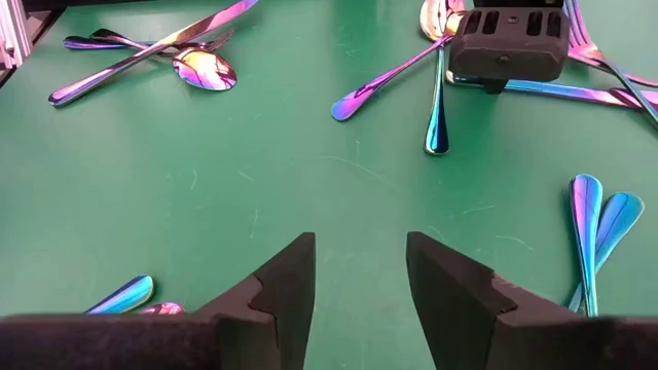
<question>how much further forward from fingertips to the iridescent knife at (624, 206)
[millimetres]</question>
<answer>95</answer>
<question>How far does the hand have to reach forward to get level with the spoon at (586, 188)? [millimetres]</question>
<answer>104</answer>
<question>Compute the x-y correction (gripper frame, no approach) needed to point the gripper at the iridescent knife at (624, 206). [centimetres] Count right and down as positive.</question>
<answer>[17.6, 2.9]</answer>
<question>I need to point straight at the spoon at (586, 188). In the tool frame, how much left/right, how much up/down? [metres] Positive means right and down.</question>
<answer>[0.156, 0.020]</answer>
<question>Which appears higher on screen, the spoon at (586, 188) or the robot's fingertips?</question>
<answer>the spoon at (586, 188)</answer>
